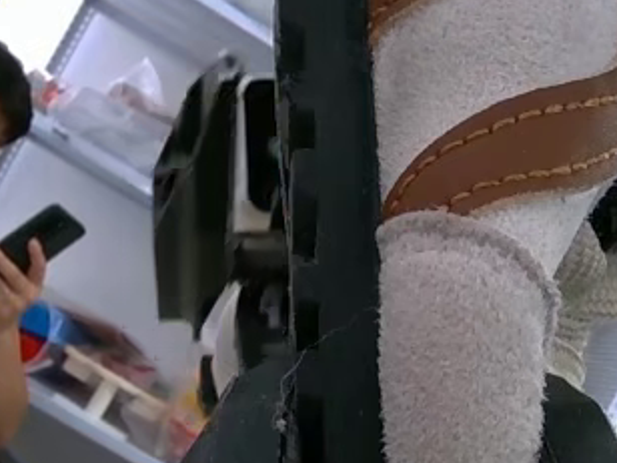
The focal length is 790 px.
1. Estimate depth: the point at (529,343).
2.8 inches
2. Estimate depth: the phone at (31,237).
40.2 inches
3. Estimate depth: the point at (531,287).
2.9 inches
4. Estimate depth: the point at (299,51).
4.4 inches
